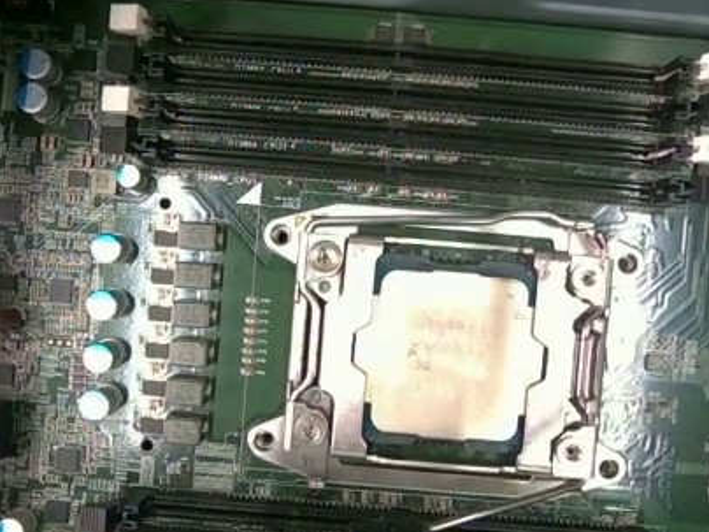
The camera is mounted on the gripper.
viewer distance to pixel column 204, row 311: 18 cm
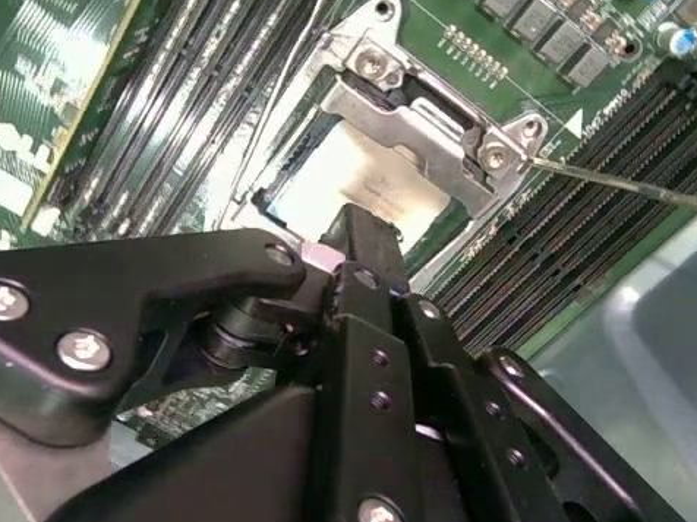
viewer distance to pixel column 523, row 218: 19 cm
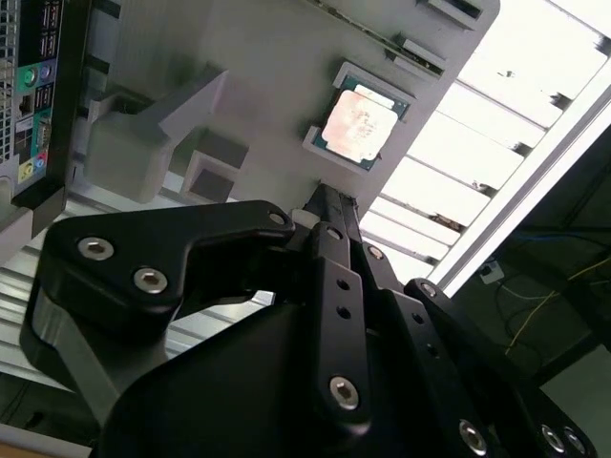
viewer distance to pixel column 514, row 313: 146 cm
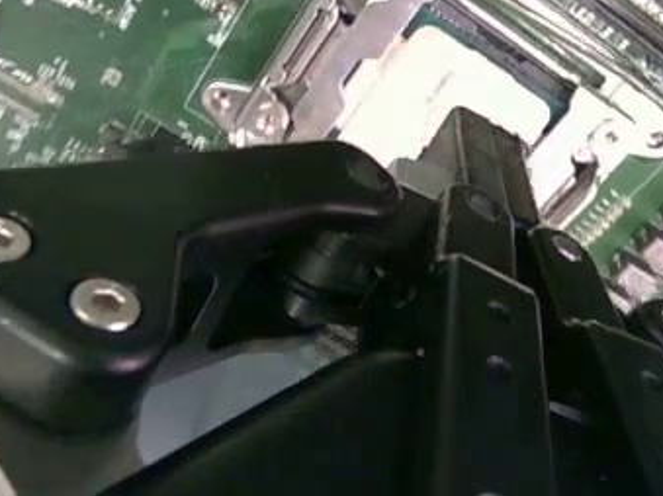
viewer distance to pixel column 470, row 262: 10 cm
